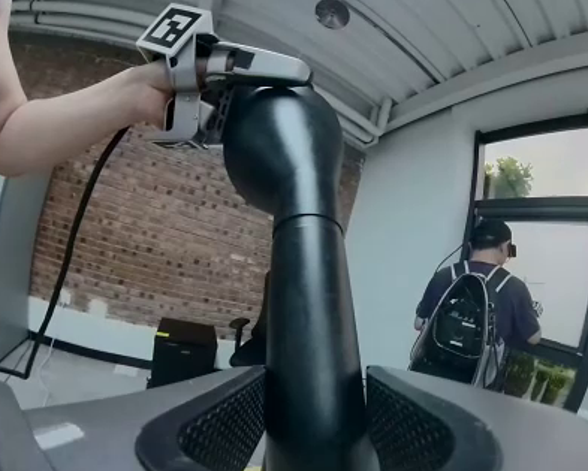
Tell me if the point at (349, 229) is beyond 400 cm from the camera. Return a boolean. false
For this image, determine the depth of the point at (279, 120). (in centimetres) 14.9 cm
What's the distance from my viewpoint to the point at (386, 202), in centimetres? 193.8 cm
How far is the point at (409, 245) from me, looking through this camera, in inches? 62.1 in
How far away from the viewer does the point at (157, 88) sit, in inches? 8.2 in
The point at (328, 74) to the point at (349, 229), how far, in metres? 1.561 m
